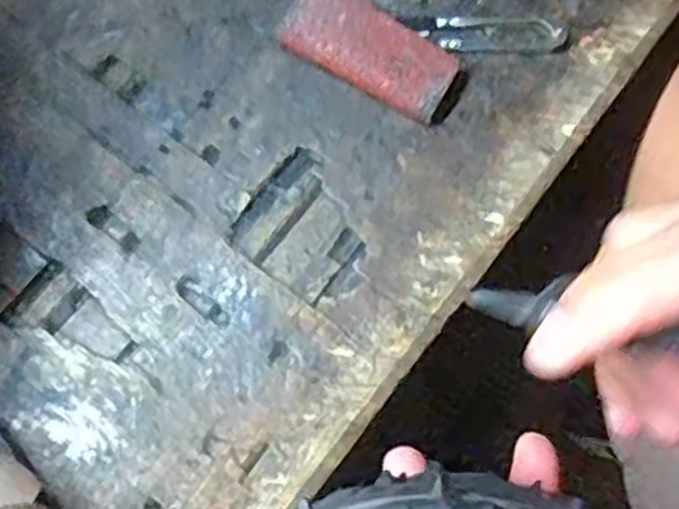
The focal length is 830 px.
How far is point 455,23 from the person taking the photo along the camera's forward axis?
442 mm

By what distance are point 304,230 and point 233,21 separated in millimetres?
126

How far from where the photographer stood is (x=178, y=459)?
374 millimetres

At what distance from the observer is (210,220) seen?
0.409 m

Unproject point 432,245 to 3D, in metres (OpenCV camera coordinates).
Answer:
(0.045, -0.005, 0.405)

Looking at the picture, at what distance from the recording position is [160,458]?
37.4cm

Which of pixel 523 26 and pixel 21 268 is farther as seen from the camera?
pixel 523 26

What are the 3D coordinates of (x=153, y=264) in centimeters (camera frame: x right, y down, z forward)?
(-8.9, 0.5, 40.2)

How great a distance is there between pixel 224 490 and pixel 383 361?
89mm

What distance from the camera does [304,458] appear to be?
1.230ft

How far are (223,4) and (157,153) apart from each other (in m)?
0.095

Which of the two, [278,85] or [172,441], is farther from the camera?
[278,85]

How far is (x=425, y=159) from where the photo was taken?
41.8 centimetres

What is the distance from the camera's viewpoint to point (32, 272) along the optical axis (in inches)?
15.74

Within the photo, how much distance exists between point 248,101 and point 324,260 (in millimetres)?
96

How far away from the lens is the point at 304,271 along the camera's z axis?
40.2 centimetres

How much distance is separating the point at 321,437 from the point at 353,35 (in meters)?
0.199

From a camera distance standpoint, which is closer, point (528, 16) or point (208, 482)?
point (208, 482)

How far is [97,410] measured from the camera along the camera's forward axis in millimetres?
381

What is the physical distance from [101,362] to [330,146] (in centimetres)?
15.2

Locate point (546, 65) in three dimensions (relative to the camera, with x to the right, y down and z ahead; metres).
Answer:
(0.111, -0.102, 0.440)
